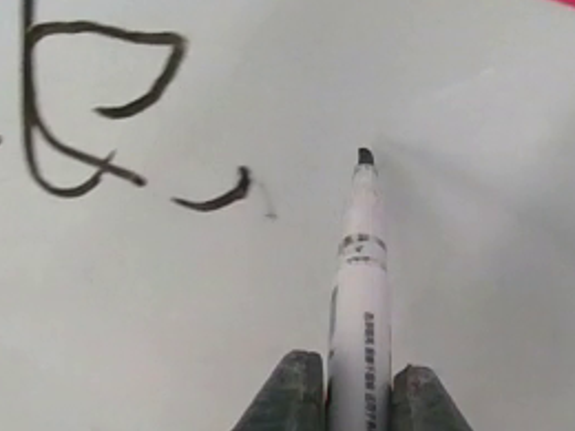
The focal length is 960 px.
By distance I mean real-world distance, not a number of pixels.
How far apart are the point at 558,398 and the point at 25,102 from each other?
0.136m

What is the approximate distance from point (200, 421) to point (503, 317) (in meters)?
0.090

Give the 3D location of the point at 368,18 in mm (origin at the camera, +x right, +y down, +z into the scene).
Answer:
(16, -37, 181)

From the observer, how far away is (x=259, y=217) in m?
0.212

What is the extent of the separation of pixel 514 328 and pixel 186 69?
88mm

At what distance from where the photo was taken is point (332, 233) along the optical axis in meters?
0.207

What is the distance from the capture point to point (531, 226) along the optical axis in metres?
0.190

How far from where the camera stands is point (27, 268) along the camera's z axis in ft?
0.806

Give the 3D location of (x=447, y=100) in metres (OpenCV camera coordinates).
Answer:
(0.031, -0.022, 0.184)

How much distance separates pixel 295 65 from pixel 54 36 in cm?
5.3

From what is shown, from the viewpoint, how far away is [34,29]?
20.8 centimetres

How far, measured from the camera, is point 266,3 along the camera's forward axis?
186 millimetres

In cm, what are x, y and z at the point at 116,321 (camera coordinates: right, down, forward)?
(-4.2, 2.7, 24.4)

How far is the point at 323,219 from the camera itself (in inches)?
8.13

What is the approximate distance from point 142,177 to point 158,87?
23 millimetres

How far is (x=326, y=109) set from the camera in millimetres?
194

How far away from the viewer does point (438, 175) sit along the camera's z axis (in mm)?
193

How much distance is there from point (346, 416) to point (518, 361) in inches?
3.79
